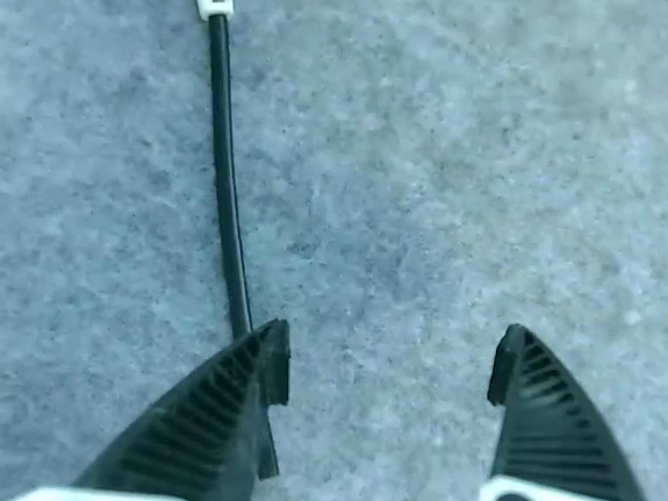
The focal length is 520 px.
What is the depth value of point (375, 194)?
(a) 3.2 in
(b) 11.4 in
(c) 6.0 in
c
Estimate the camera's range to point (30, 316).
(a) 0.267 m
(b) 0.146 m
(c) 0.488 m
b
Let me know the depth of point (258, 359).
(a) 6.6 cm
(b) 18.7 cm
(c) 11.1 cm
c
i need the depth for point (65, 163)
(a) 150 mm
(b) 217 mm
a
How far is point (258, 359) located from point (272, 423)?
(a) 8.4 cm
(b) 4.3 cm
b
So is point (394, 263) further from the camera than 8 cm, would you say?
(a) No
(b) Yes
b
